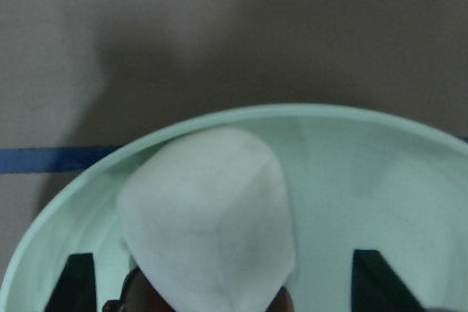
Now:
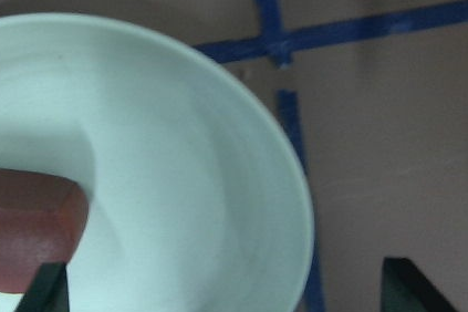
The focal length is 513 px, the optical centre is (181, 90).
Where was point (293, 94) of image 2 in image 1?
out of view
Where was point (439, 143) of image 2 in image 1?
out of view
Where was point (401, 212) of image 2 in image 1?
out of view
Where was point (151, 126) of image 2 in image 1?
[384, 220]
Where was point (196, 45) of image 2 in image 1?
[464, 136]
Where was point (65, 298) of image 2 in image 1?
on the gripper
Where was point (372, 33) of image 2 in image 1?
out of view
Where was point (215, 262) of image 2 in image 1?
out of view
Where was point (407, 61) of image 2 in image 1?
out of view
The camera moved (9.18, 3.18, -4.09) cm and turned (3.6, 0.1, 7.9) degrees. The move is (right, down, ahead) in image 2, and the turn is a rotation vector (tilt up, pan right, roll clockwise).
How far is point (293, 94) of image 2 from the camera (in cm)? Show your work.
In image 1: out of view, so can't triangulate
Depth by eye ≈ 22.3 cm
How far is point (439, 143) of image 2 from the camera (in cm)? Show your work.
In image 1: out of view, so can't triangulate
Depth by eye ≈ 23.2 cm
